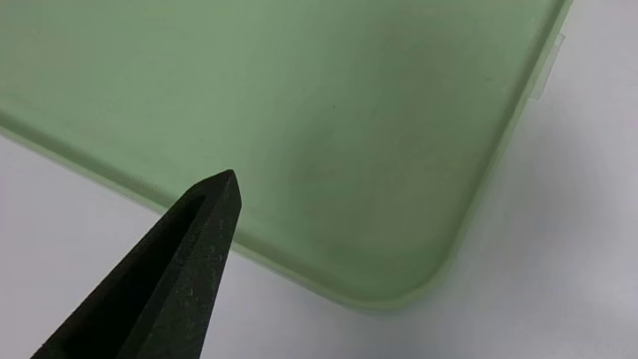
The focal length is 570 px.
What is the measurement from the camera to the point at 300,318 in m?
0.24

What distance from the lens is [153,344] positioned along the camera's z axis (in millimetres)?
83

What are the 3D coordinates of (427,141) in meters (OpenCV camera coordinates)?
(0.046, -0.016, 0.239)

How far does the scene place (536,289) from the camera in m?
0.22

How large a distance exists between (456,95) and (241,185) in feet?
0.33

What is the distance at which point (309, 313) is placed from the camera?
0.782 ft

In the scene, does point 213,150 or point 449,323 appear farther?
point 213,150

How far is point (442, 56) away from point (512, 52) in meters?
0.03

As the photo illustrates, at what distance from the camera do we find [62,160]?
279 millimetres

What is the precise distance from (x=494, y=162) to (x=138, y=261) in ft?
0.56

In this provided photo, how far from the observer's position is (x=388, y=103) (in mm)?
246

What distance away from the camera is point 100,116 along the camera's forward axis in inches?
10.95

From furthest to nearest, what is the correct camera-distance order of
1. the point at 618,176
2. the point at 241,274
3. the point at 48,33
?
the point at 48,33, the point at 241,274, the point at 618,176

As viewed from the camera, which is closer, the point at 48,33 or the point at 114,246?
the point at 114,246

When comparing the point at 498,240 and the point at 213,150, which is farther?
the point at 213,150

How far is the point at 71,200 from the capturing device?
0.28m

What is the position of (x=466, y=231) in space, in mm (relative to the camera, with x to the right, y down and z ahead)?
(61, 21, 228)

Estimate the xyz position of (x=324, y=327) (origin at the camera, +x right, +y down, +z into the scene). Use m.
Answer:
(0.003, 0.061, 0.236)

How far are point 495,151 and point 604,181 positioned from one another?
0.05 metres

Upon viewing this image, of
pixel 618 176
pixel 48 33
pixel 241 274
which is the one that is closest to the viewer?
pixel 618 176

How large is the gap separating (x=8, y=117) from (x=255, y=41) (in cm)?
12.1

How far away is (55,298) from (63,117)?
82mm

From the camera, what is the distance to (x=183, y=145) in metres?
0.27
